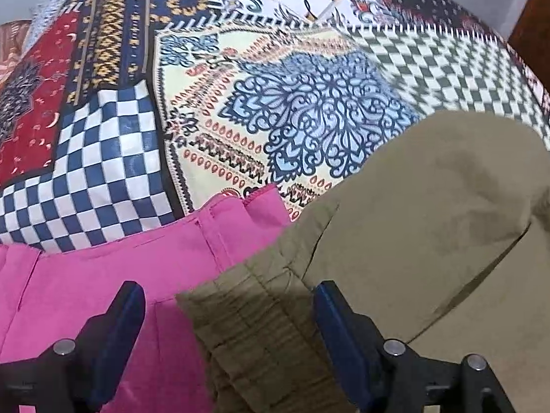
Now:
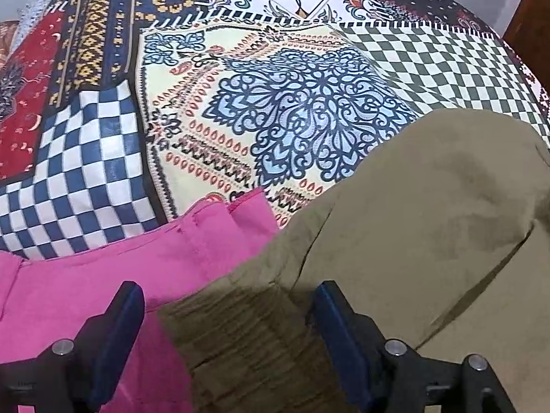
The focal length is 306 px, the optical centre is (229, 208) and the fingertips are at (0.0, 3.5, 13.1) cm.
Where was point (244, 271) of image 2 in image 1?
[256, 260]
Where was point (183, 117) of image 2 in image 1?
[200, 116]
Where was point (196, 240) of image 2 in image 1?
[213, 232]
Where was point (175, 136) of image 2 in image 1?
[193, 135]
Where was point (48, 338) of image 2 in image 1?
[58, 334]
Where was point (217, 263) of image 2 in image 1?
[232, 253]
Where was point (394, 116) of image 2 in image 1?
[399, 117]
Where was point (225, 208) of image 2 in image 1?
[240, 202]
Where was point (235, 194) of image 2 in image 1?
[249, 189]
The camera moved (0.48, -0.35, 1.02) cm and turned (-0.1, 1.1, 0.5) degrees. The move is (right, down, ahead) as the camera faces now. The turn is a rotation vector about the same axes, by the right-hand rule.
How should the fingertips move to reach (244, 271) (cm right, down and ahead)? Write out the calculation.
Same point in image 1: (256, 260)
Lens distortion: small
Corrected for the turn = (256, 260) rotated by (0.1, -1.1, -0.5) degrees = (251, 259)
Parallax in y = 259 - 271 = -12 px
Pixels from centre = 259 - 208 = 51 px
Depth = (focal length × move down - pixels from centre × move ahead) / parallax = (306 × (-0.35) - 51 × 1.02) / (-12) = (-107.1 - 52.02) / (-12) = -159.12 / (-12) = 13.3 cm
Right of the camera = (x - centre x) × depth / focal length = (244 - 229) × 13.3 / 306 = 0.7 cm
Down from the camera = (y - centre y) × depth / focal length = (271 - 208) × 13.3 / 306 = 2.7 cm
Offset = (right, down, depth) - fingertips = (0.7, 2.7, 13.3) - (0.0, 3.5, 13.1) = (0.7, -0.8, 0.2) cm
Between the fingers? yes
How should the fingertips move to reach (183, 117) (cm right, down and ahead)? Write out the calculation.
Same point in image 1: (200, 116)
Lens distortion: small
Corrected for the turn = (200, 116) rotated by (0.1, -1.1, -0.5) degrees = (193, 116)
Parallax in x = 193 - 183 = 10 px
Pixels from centre = 193 - 229 = -36 px
Depth = (focal length × move right - pixels from centre × move ahead) / parallax = (306 × 0.48 - (-36) × 1.02) / 10 = (146.88 - (-36.72)) / 10 = 183.6 / 10 = 18.4 cm
Right of the camera ≈ -2.9 cm
Down from the camera ≈ -5.7 cm
Offset = (right, down, depth) - fingertips = (-2.9, -5.7, 18.4) - (0.0, 3.5, 13.1) = (-2.9, -9.2, 5.3) cm
Between the fingers? no
